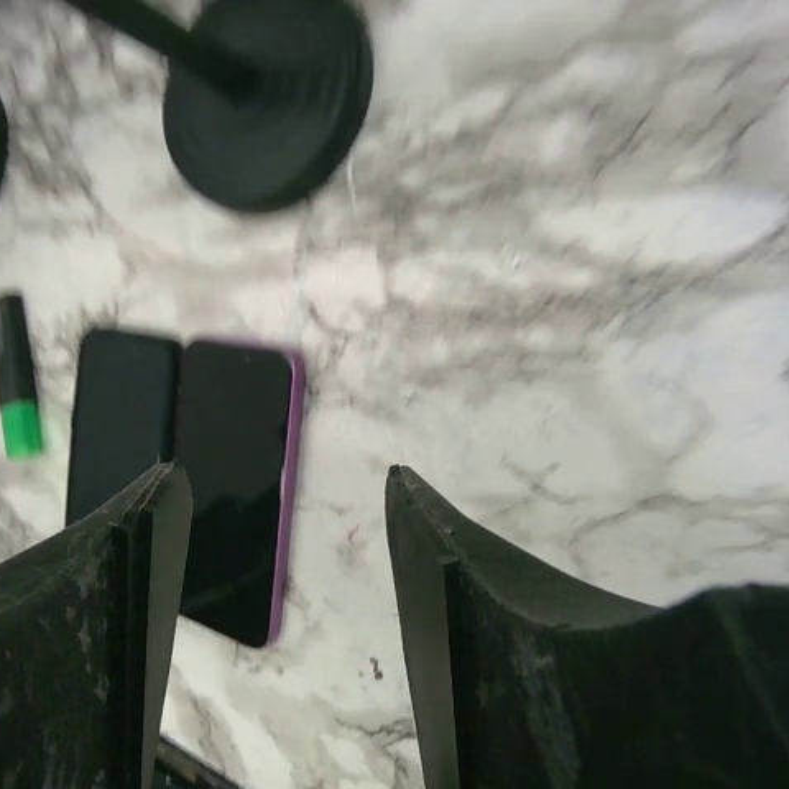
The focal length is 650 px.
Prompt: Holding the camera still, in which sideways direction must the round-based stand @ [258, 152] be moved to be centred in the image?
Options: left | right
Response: right

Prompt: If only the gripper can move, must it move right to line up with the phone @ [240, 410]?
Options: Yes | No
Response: No

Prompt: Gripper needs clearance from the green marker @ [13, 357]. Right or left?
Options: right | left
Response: right

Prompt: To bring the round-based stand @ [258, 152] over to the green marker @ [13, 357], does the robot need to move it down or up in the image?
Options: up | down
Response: down

